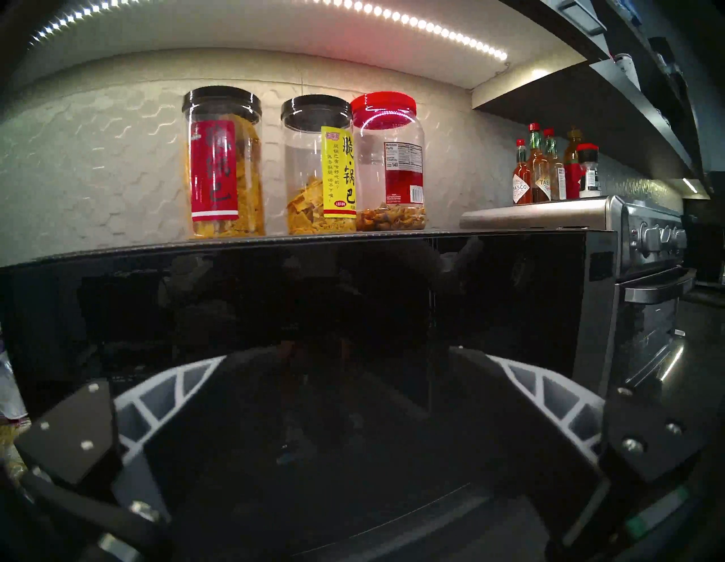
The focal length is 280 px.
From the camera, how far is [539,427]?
63 mm

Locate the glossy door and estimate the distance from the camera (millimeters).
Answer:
(273, 298), 129 millimeters

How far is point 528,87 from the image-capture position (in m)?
0.507

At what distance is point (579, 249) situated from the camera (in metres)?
0.237

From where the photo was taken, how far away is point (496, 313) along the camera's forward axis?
7.65 inches

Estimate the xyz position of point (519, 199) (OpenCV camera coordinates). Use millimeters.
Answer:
(313, -157, 515)

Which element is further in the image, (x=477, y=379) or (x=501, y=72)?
(x=501, y=72)

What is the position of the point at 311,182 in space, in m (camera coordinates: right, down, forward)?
(-0.063, -0.123, 0.345)

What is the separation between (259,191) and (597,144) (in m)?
1.134

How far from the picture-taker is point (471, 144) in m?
0.652

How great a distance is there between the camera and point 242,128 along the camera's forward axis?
29.4cm

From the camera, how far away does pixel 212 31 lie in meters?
0.364

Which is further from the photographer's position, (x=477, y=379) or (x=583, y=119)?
(x=583, y=119)

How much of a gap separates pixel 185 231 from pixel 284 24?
1.250ft

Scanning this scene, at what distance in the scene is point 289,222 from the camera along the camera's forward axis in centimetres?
35.9

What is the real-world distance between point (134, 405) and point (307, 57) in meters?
0.630

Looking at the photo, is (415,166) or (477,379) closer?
(477,379)

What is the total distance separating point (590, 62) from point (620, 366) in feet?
1.681
